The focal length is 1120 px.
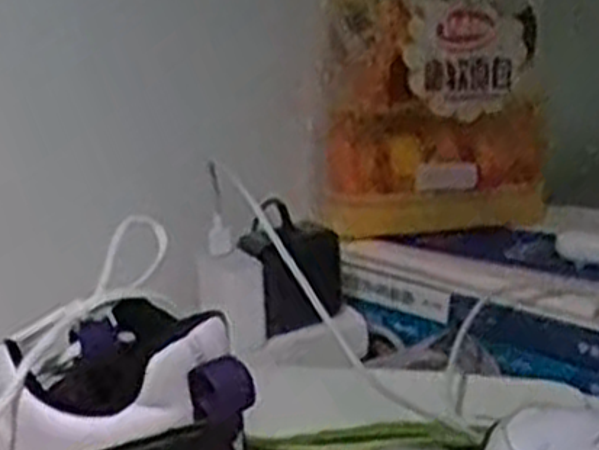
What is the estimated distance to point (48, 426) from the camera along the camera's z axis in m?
0.458

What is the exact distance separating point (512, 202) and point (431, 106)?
10.1 centimetres

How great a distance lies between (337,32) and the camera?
0.831 meters

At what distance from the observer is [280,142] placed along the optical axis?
34.25 inches

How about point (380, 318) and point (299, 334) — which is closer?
point (299, 334)

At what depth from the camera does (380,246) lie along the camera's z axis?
0.819 meters

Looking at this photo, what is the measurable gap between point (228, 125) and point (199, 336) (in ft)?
1.492

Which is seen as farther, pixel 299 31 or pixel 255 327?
pixel 299 31

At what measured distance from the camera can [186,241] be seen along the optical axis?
2.383ft

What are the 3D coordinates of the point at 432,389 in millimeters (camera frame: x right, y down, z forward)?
(78, 96, 649)

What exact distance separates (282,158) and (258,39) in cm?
9.3

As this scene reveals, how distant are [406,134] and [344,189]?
63 mm

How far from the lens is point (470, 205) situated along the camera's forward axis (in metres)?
0.822

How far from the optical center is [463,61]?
811mm

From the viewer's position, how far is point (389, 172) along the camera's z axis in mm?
825

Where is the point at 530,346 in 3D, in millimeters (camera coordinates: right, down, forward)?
(147, 77, 709)

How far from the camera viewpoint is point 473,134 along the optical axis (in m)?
0.849

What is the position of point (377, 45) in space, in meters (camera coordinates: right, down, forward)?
(0.057, -0.130, 0.815)

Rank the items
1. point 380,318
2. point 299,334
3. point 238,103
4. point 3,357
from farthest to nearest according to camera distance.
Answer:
1. point 238,103
2. point 380,318
3. point 299,334
4. point 3,357

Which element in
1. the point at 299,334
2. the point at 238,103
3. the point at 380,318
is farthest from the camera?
the point at 238,103

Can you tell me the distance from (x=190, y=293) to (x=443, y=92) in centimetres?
24.0

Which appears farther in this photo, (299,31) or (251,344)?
(299,31)

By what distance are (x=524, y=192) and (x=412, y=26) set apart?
0.153 meters
